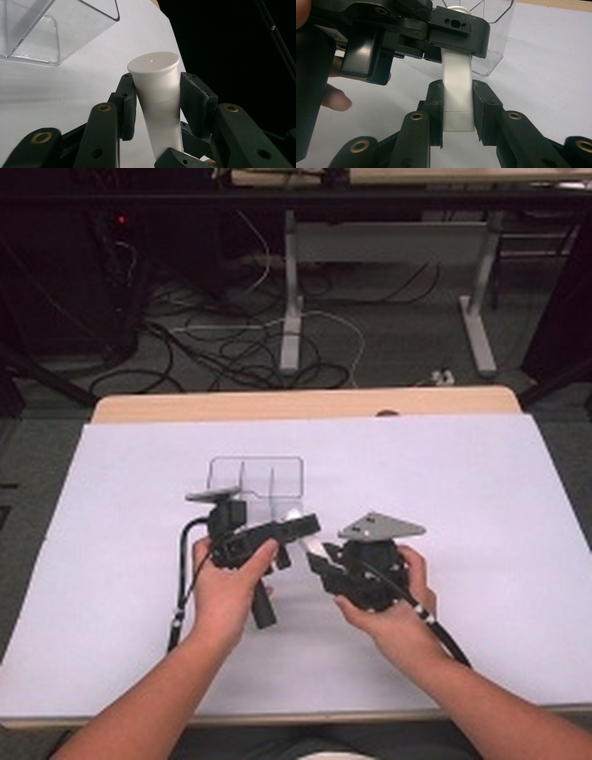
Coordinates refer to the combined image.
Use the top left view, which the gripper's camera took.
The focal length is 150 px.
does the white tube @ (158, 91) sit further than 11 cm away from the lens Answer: no
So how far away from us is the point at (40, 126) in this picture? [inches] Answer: around 4.9 in
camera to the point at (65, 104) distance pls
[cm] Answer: around 14.7 cm
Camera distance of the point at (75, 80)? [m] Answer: around 0.163 m
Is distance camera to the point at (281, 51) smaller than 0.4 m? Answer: no
